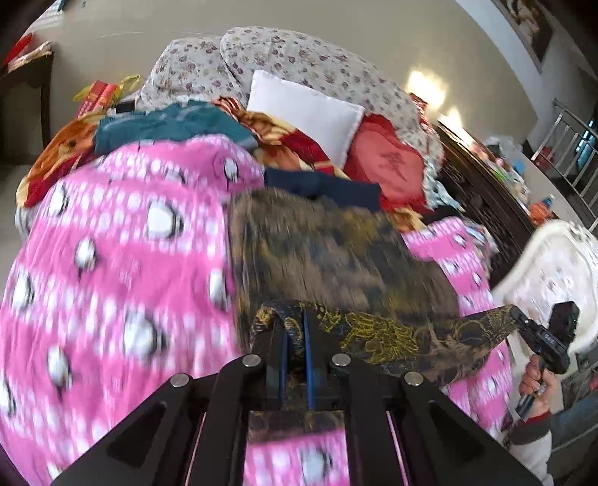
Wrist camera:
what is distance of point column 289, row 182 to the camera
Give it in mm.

Somewhere near 435 mm.

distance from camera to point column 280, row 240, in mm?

The camera is 294 mm from point column 280, row 240.

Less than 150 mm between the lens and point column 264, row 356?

yes

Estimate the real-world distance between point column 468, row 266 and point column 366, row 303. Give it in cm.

Best guess: 49.9 cm.

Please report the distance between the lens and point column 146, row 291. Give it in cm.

Maybe 22.0 cm.

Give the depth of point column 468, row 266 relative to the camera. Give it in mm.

Roughly 580 mm.

